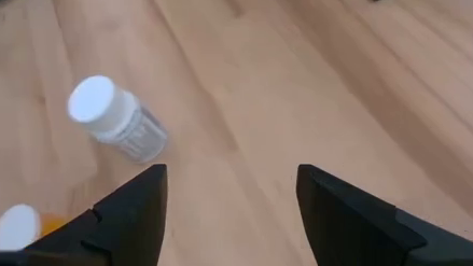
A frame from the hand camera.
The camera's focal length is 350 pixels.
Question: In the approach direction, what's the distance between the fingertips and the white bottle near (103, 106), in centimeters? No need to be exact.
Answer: 17 centimeters

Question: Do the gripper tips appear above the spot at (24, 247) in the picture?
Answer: yes

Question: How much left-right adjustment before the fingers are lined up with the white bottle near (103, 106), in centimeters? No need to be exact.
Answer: left: 9 centimeters

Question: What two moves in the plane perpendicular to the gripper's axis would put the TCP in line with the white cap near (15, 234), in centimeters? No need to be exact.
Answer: left: 16 centimeters and down: 14 centimeters

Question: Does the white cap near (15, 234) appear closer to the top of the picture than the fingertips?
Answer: no

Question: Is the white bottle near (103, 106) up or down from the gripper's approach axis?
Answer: down

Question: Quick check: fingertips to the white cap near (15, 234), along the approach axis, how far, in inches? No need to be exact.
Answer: 5 inches

